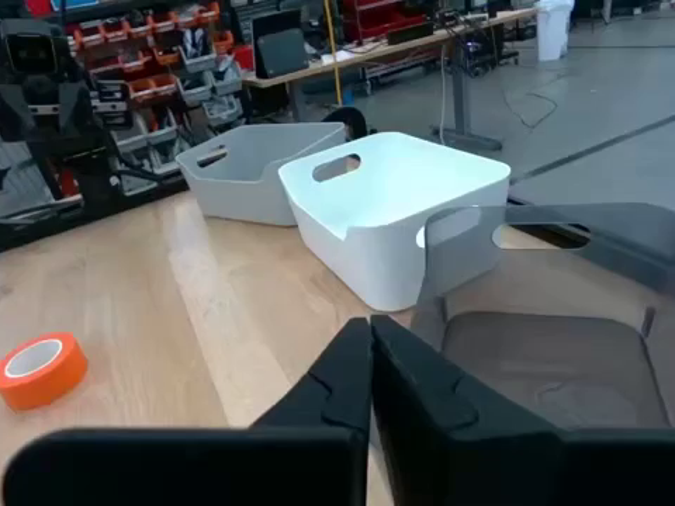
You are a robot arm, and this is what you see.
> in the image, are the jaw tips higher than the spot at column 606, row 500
Yes.
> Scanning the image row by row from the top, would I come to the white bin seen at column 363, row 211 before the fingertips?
Yes.
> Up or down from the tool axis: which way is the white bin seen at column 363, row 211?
Down.
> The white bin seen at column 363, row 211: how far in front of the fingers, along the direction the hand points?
39.6 centimetres.
